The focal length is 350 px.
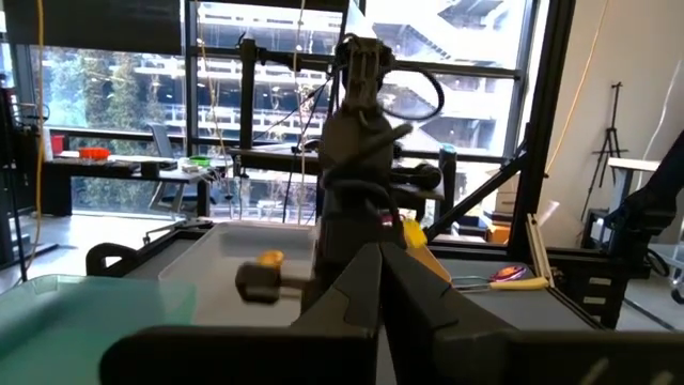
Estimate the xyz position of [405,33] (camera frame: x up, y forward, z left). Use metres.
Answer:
(1.522, 3.229, -0.566)

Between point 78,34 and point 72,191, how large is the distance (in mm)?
1423

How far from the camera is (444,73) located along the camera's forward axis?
10.811 feet

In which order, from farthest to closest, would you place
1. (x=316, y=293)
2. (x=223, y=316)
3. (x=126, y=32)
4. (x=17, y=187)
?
(x=126, y=32) > (x=17, y=187) > (x=223, y=316) > (x=316, y=293)

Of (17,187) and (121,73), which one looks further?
(121,73)

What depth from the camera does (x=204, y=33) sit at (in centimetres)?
307.2

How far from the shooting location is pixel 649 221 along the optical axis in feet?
2.277

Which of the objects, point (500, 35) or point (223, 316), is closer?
point (223, 316)

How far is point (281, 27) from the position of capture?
3067 mm

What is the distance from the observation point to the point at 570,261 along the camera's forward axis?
2.363 feet

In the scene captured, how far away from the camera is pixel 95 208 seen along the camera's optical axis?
10.751ft

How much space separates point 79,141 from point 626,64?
16.149 feet

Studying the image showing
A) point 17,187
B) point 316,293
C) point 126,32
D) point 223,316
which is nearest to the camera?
point 316,293

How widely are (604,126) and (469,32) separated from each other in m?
1.481

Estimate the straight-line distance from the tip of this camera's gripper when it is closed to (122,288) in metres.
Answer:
0.407

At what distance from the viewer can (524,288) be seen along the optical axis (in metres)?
0.602

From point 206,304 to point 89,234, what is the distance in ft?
10.179

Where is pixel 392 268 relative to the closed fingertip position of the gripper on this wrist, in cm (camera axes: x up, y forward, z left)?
(0.1, -2.4, -0.2)

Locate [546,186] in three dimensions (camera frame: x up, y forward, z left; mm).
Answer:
(88, 3185, -1867)

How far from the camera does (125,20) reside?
2957 millimetres

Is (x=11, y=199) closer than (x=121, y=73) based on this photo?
Yes

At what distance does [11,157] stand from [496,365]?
8.060 feet

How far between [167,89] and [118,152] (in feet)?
2.429

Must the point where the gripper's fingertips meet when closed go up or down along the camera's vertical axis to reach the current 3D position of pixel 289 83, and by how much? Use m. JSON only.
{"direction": "up", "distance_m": 1.011}

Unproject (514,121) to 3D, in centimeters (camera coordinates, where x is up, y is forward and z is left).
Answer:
(73.6, 339.1, -166.9)

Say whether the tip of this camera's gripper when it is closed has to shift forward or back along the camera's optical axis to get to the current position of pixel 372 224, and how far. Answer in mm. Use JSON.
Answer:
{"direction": "forward", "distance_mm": 201}

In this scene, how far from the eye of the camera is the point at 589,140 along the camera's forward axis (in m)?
3.098
